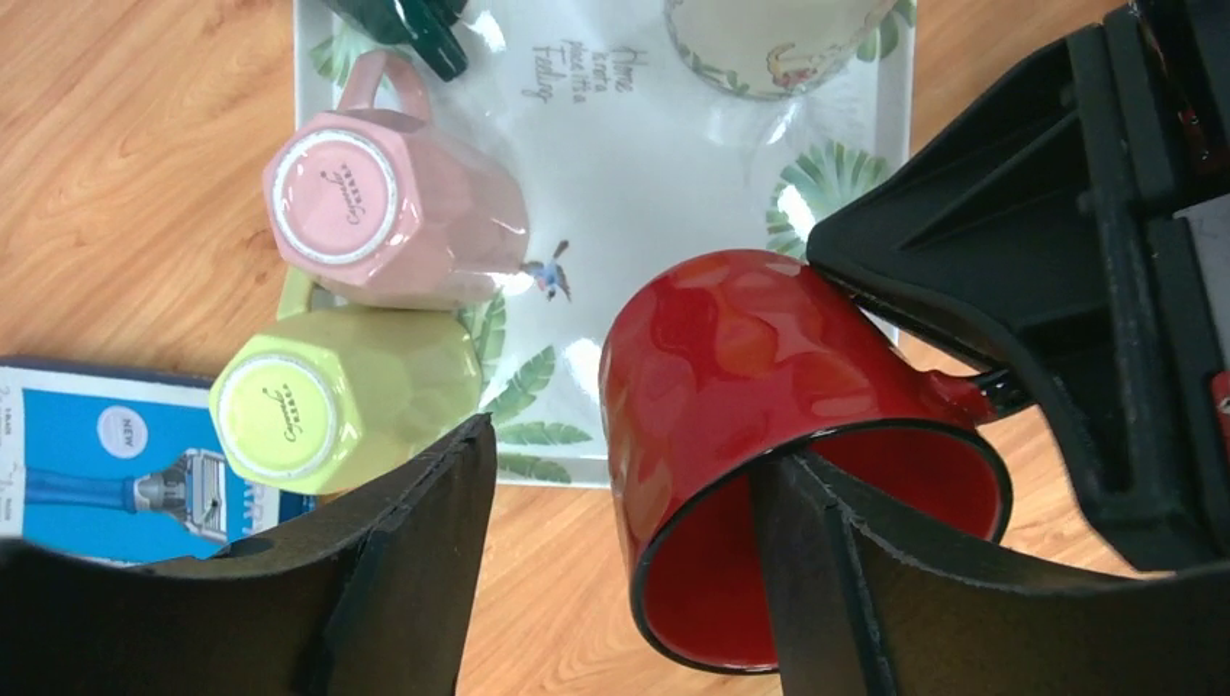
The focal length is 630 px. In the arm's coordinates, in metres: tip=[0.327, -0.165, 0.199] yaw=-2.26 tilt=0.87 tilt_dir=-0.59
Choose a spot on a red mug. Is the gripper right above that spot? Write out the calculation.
Red mug: pixel (753, 370)
Where the gripper would land: (620, 427)
Error right in the image ≈ 0.030 m
Error up in the image ≈ 0.014 m
Image right, in the arm's axes = (cos(yaw), sin(yaw)) = (cos(-2.26), sin(-2.26)) = (-0.636, -0.772)
Image up, in the arm's axes = (-sin(yaw), cos(yaw)) = (0.772, -0.636)
Move = error right * image right + error up * image up = 0.030 * (-0.636, -0.772) + 0.014 * (0.772, -0.636) = (-0.008, -0.032) m
Target = tip + move = (0.327, -0.165) + (-0.008, -0.032) = (0.319, -0.197) m
Distance to move = sqrt((-0.008)^2 + (-0.032)^2) = 0.033 m
Lined up (within 0.02 m)? 0.033 >= 0.02, so no
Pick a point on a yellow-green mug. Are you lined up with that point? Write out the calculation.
Yellow-green mug: pixel (347, 384)
Where the gripper would land: (620, 427)
Error right in the image ≈ -0.109 m
Error up in the image ≈ 0.001 m
Image right, in the arm's axes = (cos(yaw), sin(yaw)) = (cos(-2.26), sin(-2.26)) = (-0.636, -0.772)
Image up, in the arm's axes = (-sin(yaw), cos(yaw)) = (0.772, -0.636)
Move = error right * image right + error up * image up = -0.109 * (-0.636, -0.772) + 0.001 * (0.772, -0.636) = (0.070, 0.084) m
Target = tip + move = (0.327, -0.165) + (0.070, 0.084) = (0.397, -0.081) m
Distance to move = sqrt(0.070^2 + 0.084^2) = 0.109 m
Lined up (within 0.02 m)? 0.109 >= 0.02, so no
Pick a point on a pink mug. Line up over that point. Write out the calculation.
Pink mug: pixel (395, 206)
Where the gripper would land: (620, 427)
Error right in the image ≈ -0.087 m
Error up in the image ≈ 0.065 m
Image right, in the arm's axes = (cos(yaw), sin(yaw)) = (cos(-2.26), sin(-2.26)) = (-0.636, -0.772)
Image up, in the arm's axes = (-sin(yaw), cos(yaw)) = (0.772, -0.636)
Move = error right * image right + error up * image up = -0.087 * (-0.636, -0.772) + 0.065 * (0.772, -0.636) = (0.106, 0.026) m
Target = tip + move = (0.327, -0.165) + (0.106, 0.026) = (0.433, -0.139) m
Distance to move = sqrt(0.106^2 + 0.026^2) = 0.109 m
Lined up before the move (within 0.02 m)? 0.109 >= 0.02, so no
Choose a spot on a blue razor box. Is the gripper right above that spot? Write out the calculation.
Blue razor box: pixel (125, 493)
Where the gripper would land: (620, 427)
Error right in the image ≈ -0.284 m
Error up in the image ≈ -0.068 m
Image right, in the arm's axes = (cos(yaw), sin(yaw)) = (cos(-2.26), sin(-2.26)) = (-0.636, -0.772)
Image up, in the arm's axes = (-sin(yaw), cos(yaw)) = (0.772, -0.636)
Move = error right * image right + error up * image up = -0.284 * (-0.636, -0.772) + (-0.068) * (0.772, -0.636) = (0.128, 0.262) m
Target = tip + move = (0.327, -0.165) + (0.128, 0.262) = (0.455, 0.097) m
Distance to move = sqrt(0.128^2 + 0.262^2) = 0.292 m
Lined up (within 0.02 m)? 0.292 >= 0.02, so no
